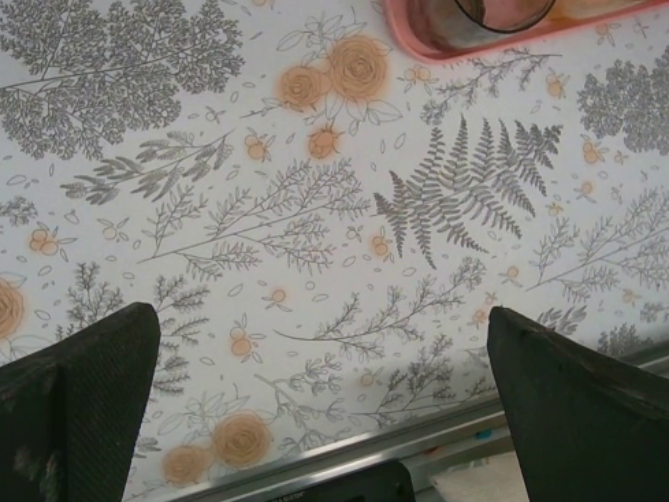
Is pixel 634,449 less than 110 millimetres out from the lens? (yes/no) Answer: yes
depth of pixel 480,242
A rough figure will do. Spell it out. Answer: three hundred ninety-nine millimetres
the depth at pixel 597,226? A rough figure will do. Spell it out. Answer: four hundred twenty-three millimetres
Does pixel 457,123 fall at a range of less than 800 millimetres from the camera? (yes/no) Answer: yes
